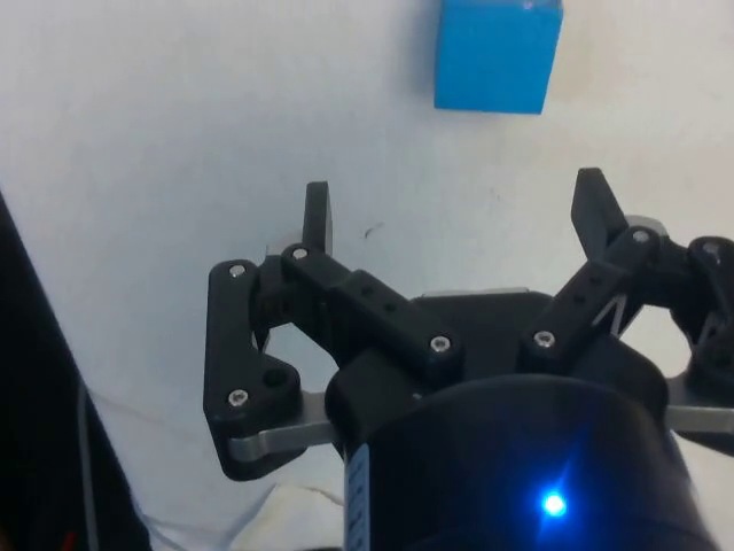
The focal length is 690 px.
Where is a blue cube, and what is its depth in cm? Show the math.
Location: (496, 56)
Endpoints: (437, 50), (553, 57)
Span in the image = sqrt((553 - 437)**2 + (57 - 50)**2) = 116 px
True span ~ 5.1 cm
Depth = focal length * true span / span in the image = 690 * 5.1 / 116 = 30.3 cm
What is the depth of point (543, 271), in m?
0.444
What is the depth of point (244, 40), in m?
0.365
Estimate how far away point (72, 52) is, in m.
0.377
